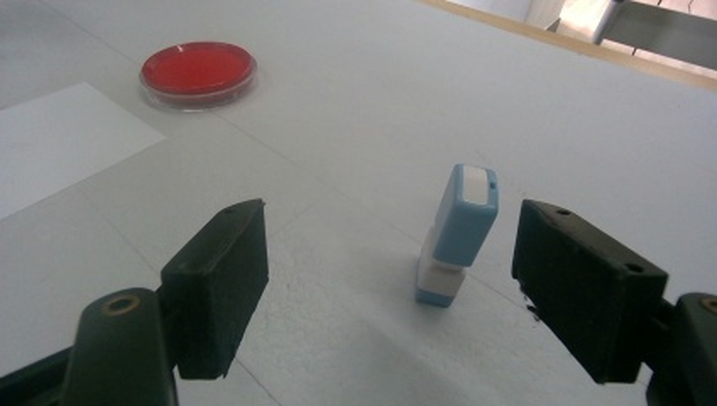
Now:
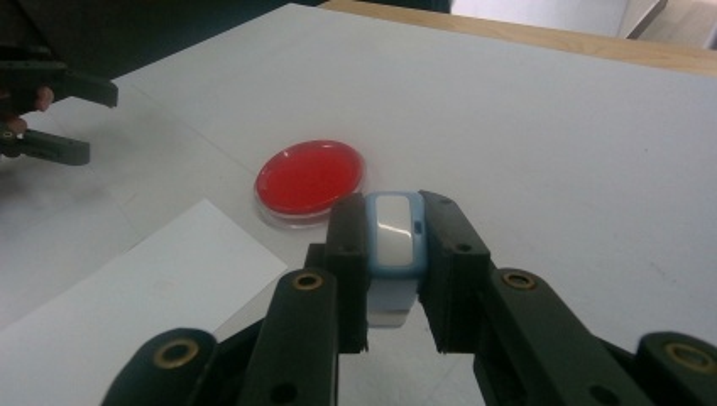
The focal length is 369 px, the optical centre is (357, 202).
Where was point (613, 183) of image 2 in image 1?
[465, 100]
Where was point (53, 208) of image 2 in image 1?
out of view
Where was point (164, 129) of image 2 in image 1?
[40, 19]
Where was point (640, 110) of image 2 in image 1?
[498, 57]
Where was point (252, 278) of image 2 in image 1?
[127, 145]
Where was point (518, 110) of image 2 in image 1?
[404, 46]
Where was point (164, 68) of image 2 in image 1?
out of view
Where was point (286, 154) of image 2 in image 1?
[180, 48]
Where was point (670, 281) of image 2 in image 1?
[490, 162]
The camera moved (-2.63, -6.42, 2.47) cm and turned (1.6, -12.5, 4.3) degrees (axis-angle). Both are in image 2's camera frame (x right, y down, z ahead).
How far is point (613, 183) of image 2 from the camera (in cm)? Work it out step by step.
Match in image 1: (465, 100)
Lens distortion: small
With the camera's turn undone = (465, 100) rotated by (-1.6, 12.5, -4.3) degrees = (550, 91)
Parallax in y = 91 − 183 = -92 px
Pixels from centre = 91 − 202 = -111 px
Depth = (focal length × move down − pixels from centre × move ahead) / parallax = (369 × (-6.42) − (-111) × 2.47) / (-92) = (-2368.98 − (-274.17)) / (-92) = -2094.81 / (-92) = 22.8 cm
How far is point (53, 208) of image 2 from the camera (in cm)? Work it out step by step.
Match in image 1: out of view, so can't triangulate
Depth by eye ≈ 30.1 cm
